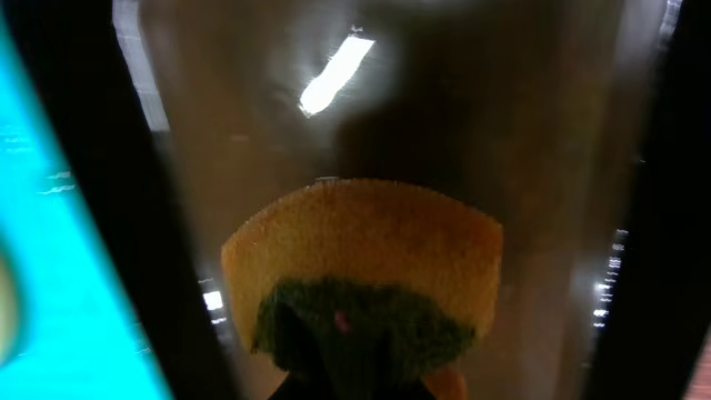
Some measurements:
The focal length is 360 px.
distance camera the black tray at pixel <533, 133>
12.2 centimeters.
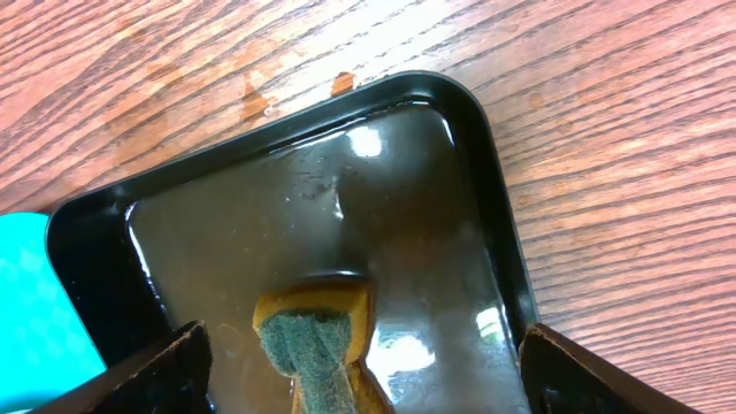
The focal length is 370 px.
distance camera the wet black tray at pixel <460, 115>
15.8 centimeters.
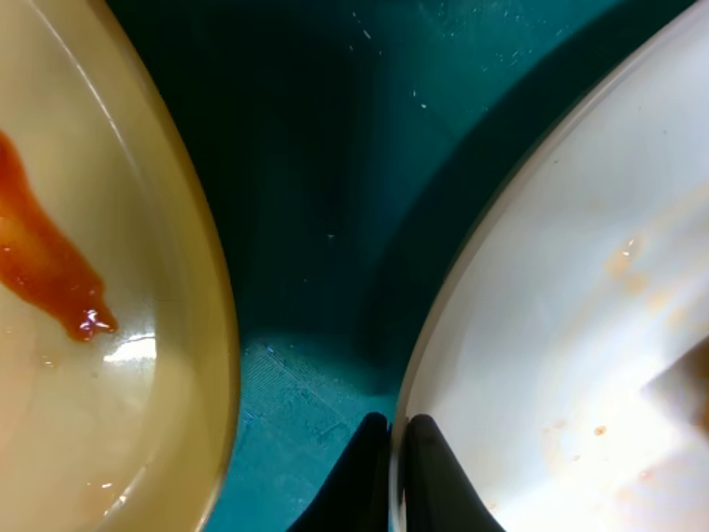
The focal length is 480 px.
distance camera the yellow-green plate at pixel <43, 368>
9.1 centimeters.
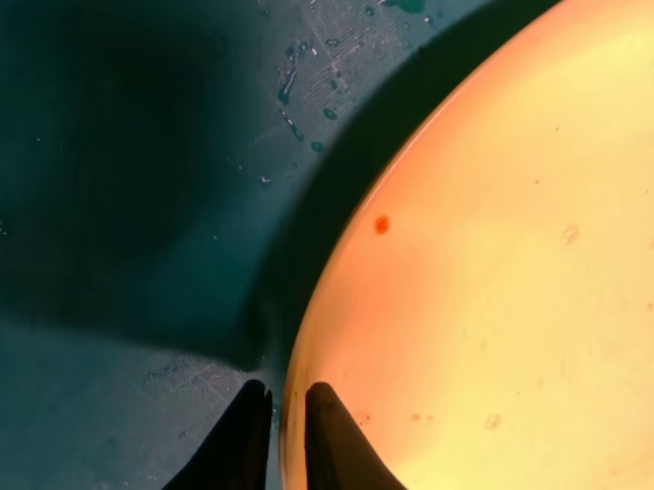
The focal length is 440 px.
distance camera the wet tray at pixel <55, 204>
8.1 centimeters.
